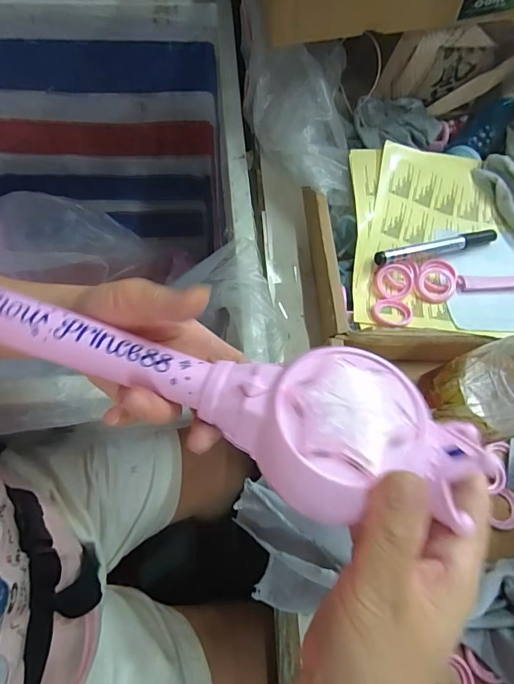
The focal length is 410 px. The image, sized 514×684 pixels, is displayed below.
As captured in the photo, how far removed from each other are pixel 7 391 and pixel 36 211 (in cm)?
57.3

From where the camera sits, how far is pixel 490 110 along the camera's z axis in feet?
1.70

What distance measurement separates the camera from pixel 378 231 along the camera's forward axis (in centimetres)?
44.9

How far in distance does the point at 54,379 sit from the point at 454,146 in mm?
511

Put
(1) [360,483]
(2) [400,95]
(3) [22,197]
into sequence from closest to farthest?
(1) [360,483], (2) [400,95], (3) [22,197]

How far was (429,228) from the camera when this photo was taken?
0.47m

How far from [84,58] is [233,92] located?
0.31m

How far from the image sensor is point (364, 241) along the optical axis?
444 mm

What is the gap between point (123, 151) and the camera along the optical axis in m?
0.83

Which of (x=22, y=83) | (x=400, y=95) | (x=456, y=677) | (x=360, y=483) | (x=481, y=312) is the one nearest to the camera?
(x=360, y=483)

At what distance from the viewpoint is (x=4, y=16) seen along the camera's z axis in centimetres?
57.5

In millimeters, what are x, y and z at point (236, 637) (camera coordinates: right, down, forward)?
(-26, 333, 482)

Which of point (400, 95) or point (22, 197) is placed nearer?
point (400, 95)

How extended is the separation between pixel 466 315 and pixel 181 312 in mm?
330

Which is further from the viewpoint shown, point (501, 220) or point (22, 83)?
point (22, 83)

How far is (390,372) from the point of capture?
21.7 centimetres

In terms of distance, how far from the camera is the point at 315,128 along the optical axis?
45.2cm

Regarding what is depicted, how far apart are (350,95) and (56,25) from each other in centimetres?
47.8

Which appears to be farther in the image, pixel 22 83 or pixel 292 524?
pixel 22 83

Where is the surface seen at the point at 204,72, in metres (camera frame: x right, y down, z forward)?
(-0.093, -0.470, 0.695)

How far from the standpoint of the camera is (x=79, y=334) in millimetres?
236

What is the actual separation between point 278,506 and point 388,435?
186mm

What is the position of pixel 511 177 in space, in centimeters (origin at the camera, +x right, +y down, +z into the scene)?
(27.9, -18.3, 47.7)
